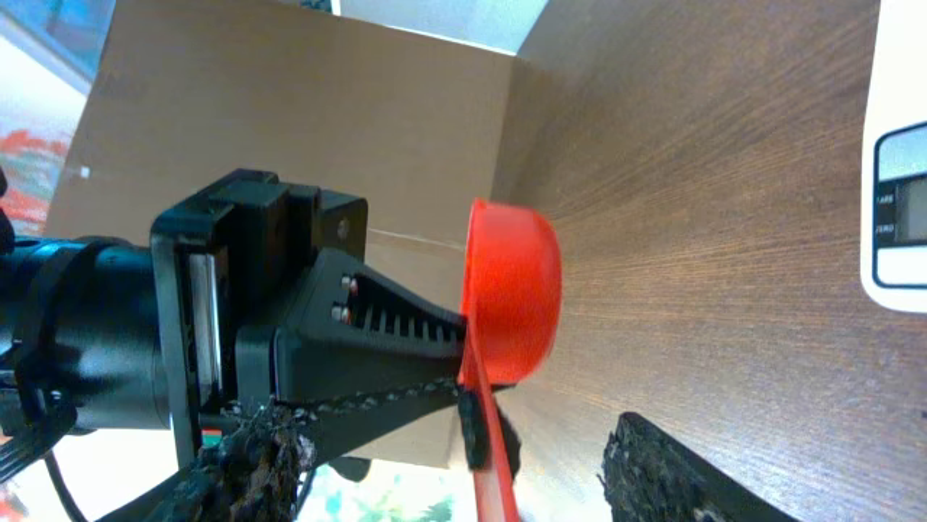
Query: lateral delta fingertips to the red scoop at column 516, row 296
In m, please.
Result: 0.017m to the right, approximately.
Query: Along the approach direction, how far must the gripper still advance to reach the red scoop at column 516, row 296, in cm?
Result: Roughly 5.0cm.
